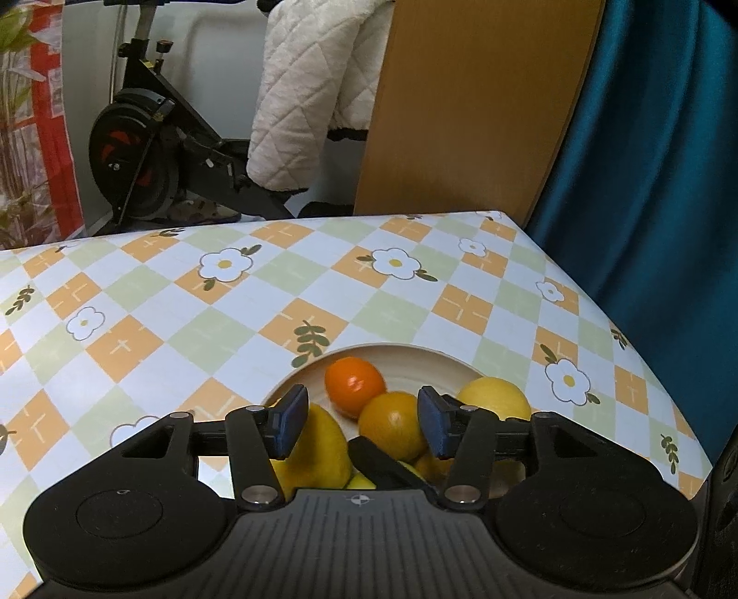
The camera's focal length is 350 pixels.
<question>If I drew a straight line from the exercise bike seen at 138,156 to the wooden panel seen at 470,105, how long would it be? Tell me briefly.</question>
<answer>Somewhere around 1.020 m.</answer>
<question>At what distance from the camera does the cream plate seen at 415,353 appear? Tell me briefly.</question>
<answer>About 0.253 m.</answer>
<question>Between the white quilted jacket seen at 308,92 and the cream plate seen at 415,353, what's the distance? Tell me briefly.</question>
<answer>Around 0.577 m.</answer>
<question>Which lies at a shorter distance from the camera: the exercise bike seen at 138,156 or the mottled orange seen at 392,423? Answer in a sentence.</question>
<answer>The mottled orange is closest.</answer>
